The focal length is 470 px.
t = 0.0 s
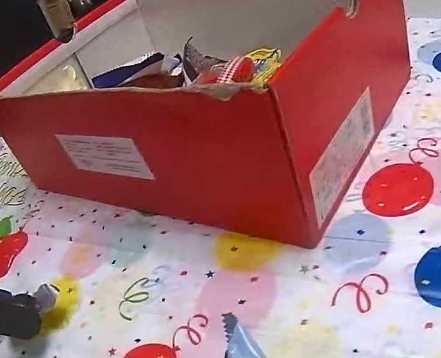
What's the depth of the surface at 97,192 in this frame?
About 0.356 m.
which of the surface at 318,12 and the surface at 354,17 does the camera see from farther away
The surface at 318,12.
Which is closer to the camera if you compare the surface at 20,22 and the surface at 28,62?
The surface at 28,62.
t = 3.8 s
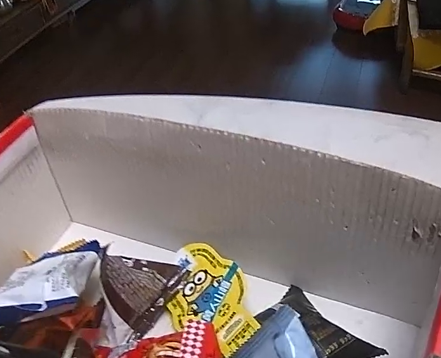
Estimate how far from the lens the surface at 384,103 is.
About 1.819 m.
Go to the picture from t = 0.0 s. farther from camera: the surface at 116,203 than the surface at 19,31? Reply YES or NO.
NO.
